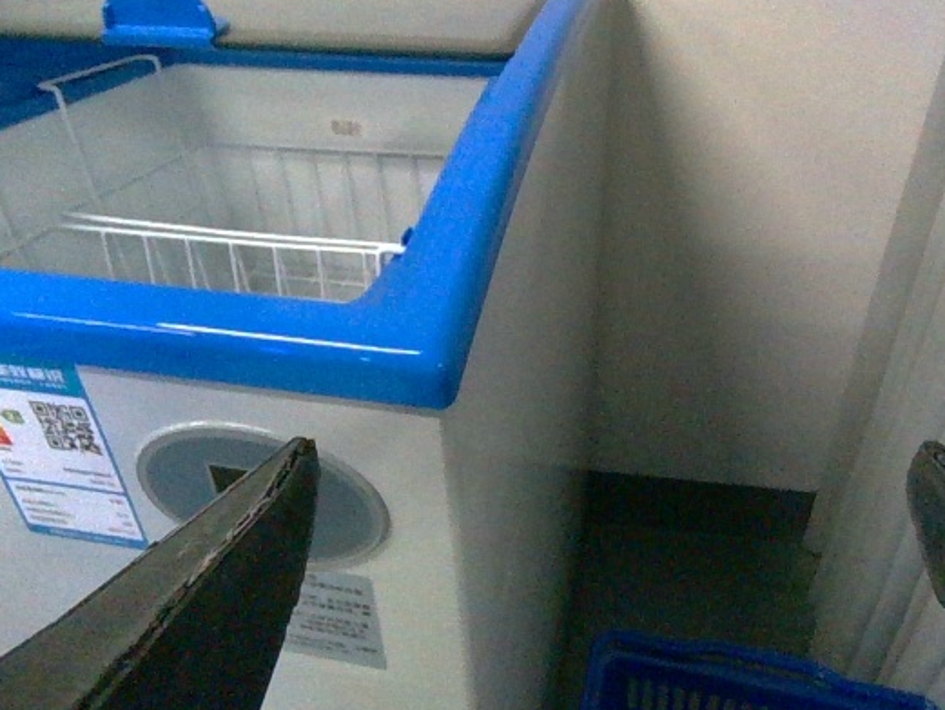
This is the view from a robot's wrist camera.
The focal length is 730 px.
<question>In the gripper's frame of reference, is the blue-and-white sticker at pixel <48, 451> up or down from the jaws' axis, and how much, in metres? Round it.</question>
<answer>Down by 0.14 m.</answer>
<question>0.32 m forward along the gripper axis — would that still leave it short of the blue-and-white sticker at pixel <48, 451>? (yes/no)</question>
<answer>No.</answer>
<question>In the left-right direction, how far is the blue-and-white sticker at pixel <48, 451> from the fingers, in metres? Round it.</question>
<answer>Left by 0.22 m.</answer>
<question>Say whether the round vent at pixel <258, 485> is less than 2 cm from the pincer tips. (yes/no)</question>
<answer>No.</answer>
